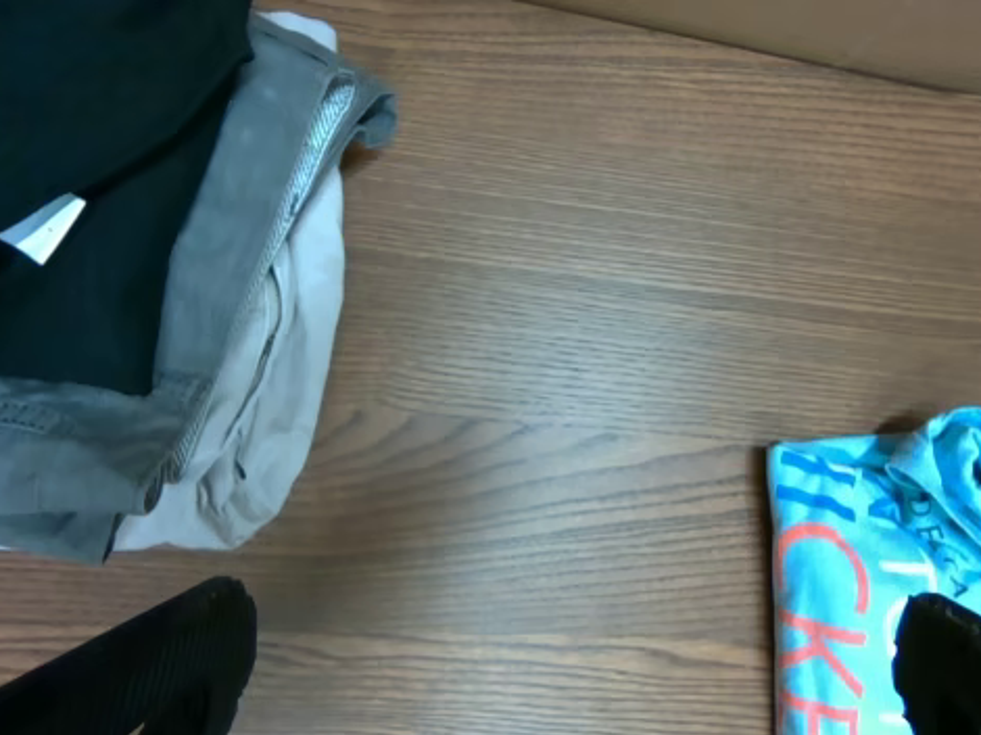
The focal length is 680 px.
[INFO] the dark fabric at (69, 90) alignment move from the tool axis: left 0.171 metres, then up 0.060 metres
[INFO] depth of the dark fabric at (69, 90): 0.225 metres
